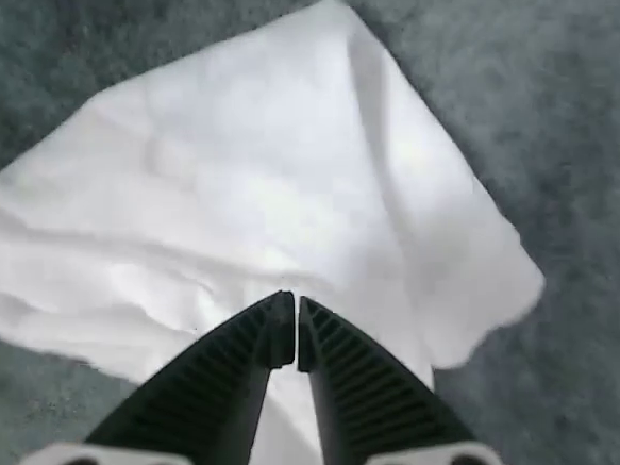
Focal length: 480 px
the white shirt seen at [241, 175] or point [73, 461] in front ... point [73, 461]
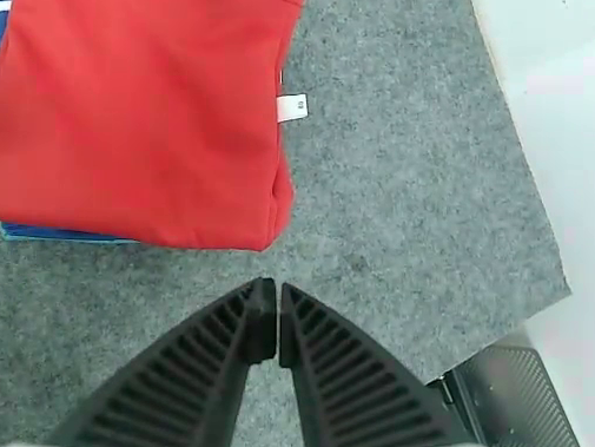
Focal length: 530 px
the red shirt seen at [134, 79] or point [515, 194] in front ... red shirt seen at [134, 79]
